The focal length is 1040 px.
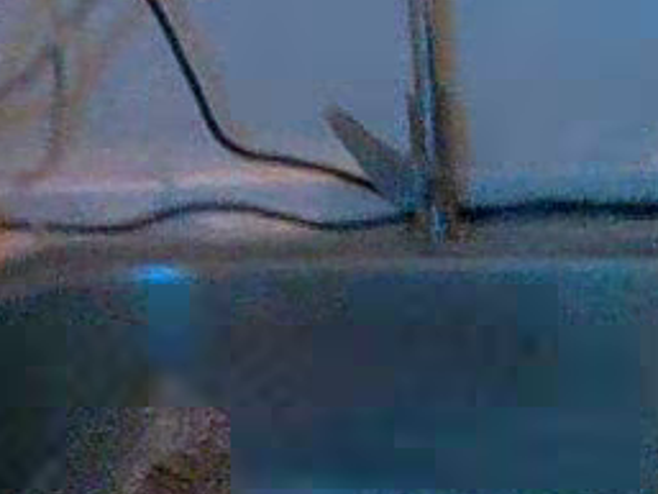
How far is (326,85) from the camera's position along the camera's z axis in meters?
0.633

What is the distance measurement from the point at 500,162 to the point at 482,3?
0.092 meters

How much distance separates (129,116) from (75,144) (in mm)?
47

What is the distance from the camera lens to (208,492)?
0.099m

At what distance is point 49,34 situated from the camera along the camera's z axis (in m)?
0.684

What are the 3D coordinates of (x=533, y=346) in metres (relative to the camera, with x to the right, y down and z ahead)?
(0.110, 0.053, 0.540)

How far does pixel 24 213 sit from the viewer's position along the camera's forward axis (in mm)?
727

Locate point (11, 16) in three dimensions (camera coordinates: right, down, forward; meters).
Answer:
(-0.202, -0.145, 0.687)

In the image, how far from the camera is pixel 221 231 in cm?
67.2

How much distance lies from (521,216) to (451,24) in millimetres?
119

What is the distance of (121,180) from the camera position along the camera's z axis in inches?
27.68

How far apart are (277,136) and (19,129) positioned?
0.187m

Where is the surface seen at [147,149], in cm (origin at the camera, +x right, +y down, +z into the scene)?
(-11.8, -6.2, 69.0)

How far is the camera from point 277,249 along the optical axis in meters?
0.619

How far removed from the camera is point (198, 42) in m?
0.653

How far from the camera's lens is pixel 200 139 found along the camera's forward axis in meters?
0.675

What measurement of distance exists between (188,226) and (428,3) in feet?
0.712
